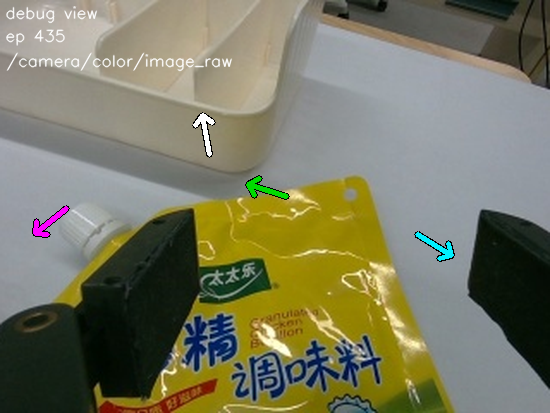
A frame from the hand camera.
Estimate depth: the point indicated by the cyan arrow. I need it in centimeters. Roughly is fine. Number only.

20

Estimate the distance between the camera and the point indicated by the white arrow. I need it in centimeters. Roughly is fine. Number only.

18

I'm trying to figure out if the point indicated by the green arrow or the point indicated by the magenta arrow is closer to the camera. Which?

point indicated by the magenta arrow

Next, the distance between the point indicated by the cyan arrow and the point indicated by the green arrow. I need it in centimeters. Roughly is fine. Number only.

12

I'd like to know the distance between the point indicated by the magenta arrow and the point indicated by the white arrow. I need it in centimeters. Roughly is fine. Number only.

9

